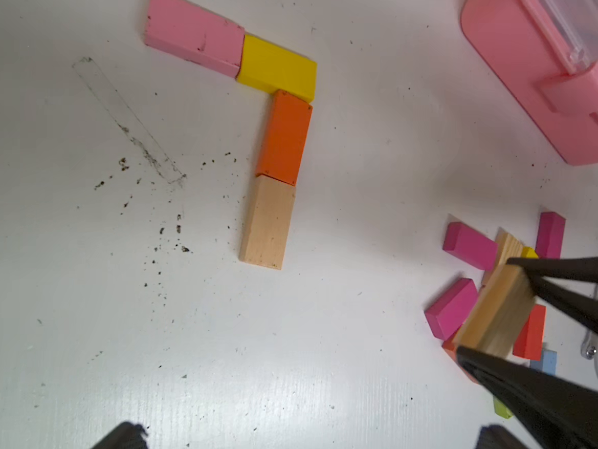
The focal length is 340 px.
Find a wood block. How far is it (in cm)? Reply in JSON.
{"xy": [271, 200], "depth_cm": 24.5}
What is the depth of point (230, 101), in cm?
24.6
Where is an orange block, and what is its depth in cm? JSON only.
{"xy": [285, 138], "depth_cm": 25.0}
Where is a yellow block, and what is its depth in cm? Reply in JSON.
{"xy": [275, 70], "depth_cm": 24.7}
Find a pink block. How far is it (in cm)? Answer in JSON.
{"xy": [186, 31], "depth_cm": 21.9}
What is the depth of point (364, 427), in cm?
29.8
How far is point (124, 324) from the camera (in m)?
0.22
